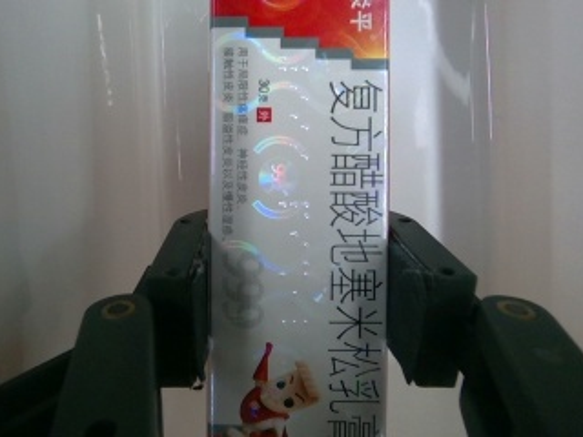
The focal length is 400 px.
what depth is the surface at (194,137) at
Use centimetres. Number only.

17.7

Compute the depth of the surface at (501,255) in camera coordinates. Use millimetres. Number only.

198

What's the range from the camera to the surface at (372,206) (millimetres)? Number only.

87

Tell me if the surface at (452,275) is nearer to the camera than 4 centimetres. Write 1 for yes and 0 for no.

0

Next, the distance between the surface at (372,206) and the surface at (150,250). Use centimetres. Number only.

12.4

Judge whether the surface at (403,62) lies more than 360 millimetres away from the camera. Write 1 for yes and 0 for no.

0

